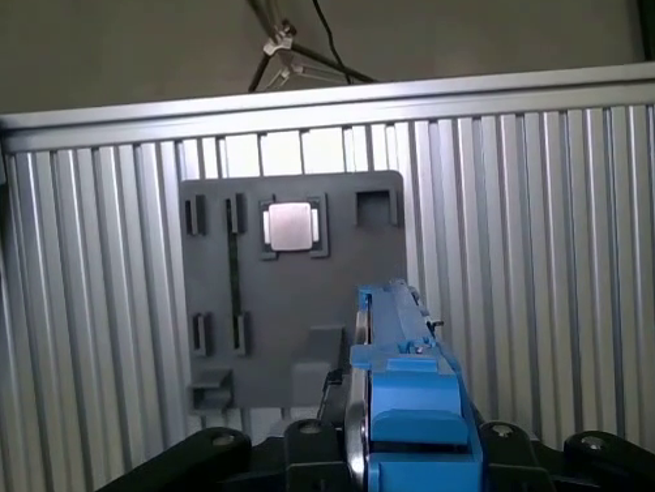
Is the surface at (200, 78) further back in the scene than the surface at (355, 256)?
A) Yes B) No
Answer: A)
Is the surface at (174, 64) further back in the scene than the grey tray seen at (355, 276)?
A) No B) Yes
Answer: B)
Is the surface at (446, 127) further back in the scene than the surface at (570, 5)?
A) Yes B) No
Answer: B)
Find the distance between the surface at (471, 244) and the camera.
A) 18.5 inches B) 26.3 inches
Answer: A)
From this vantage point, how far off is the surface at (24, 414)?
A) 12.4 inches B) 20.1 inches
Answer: B)
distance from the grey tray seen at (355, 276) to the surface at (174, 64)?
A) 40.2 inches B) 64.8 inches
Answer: A)
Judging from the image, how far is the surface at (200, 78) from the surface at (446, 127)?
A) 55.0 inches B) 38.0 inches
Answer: B)
